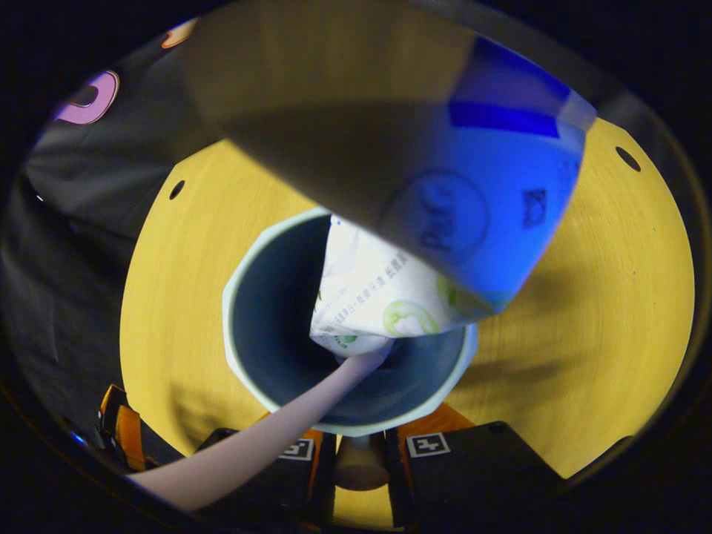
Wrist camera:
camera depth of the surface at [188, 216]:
12.0 in
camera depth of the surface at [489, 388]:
5.1 in
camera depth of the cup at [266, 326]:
3.8 in
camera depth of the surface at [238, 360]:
2.7 in
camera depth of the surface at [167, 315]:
9.9 in
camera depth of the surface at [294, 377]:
3.6 in
